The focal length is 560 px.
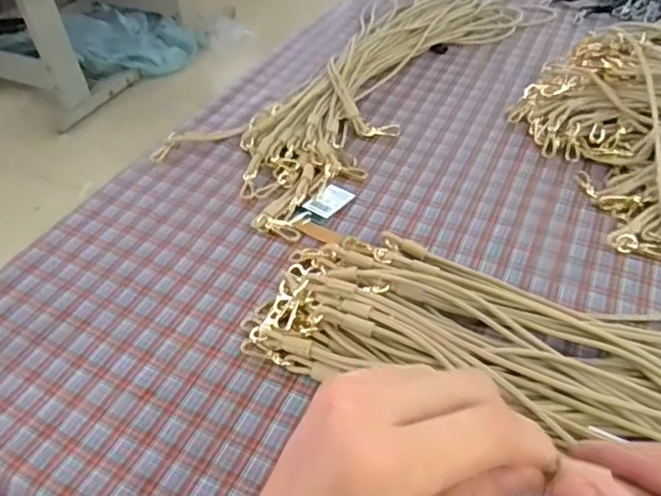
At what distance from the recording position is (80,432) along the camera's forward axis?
35.5cm

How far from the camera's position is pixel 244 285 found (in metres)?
0.439

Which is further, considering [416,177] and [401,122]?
[401,122]

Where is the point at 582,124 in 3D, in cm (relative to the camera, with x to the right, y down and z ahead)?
(24.4, -11.9, 53.8)

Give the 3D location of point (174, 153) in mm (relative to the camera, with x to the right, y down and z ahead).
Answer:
(-159, -96, 567)

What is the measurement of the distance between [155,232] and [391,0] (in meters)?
0.532

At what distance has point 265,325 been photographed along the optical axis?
39.1 cm

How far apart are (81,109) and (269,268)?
77.48 inches

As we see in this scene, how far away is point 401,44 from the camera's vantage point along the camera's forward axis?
2.257ft

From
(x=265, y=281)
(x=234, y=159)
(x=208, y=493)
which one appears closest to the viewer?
(x=208, y=493)

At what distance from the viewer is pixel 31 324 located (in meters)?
0.420

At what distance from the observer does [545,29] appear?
74.1 cm

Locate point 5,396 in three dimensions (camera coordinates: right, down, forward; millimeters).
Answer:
(-218, 100, 374)

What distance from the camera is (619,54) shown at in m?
0.539

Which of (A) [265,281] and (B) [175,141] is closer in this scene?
(A) [265,281]

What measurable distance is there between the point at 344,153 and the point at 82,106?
189.5 cm

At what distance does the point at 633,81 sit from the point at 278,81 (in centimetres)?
38.7

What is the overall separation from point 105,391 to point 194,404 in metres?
0.064

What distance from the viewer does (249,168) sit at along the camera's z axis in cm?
53.5

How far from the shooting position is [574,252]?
1.467 ft

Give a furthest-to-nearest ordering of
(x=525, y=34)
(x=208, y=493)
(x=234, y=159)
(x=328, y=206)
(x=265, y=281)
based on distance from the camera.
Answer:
(x=525, y=34) > (x=234, y=159) > (x=328, y=206) > (x=265, y=281) > (x=208, y=493)

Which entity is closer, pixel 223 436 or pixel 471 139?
pixel 223 436

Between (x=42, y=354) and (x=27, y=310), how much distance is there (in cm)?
5.1
